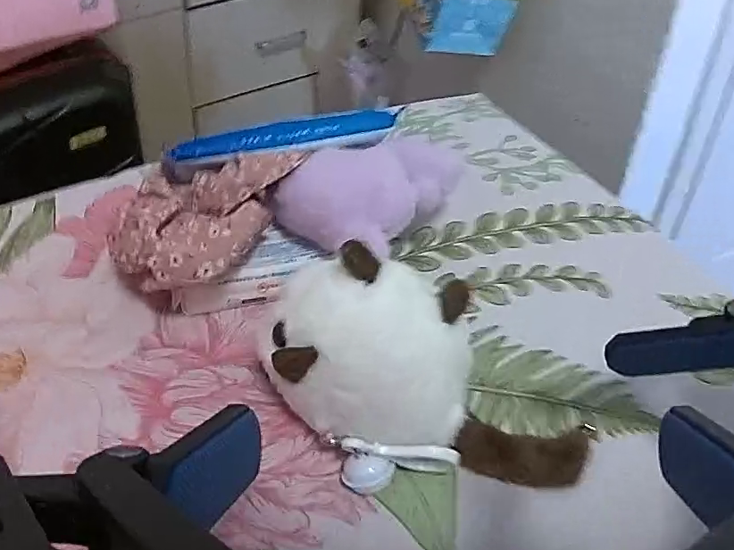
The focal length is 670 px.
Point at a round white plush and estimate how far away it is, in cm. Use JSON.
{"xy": [389, 373], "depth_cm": 23.0}
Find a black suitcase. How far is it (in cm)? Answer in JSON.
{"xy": [52, 123], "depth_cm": 68.5}
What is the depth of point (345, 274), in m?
0.239
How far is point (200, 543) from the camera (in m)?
0.072
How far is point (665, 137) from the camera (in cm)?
79.1
